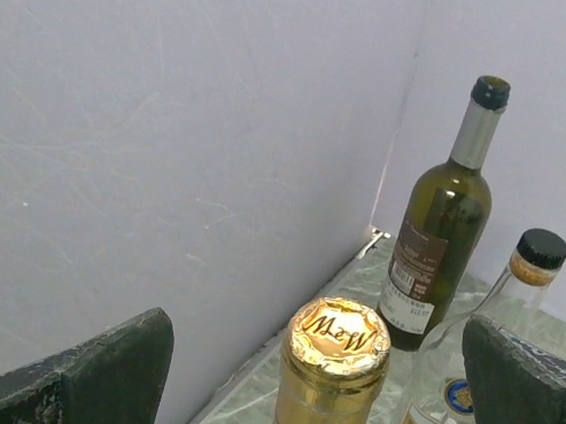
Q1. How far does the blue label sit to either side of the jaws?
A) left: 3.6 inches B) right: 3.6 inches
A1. B)

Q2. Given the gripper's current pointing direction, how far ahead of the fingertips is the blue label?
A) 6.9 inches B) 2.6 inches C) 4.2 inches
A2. B)

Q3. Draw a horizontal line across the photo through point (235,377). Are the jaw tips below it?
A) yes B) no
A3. B)

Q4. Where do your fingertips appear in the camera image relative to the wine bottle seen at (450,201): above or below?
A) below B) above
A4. A)

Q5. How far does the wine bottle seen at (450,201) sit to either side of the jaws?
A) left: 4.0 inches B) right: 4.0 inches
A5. B)

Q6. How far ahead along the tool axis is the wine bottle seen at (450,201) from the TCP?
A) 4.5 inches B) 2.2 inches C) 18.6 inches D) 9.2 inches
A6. D)

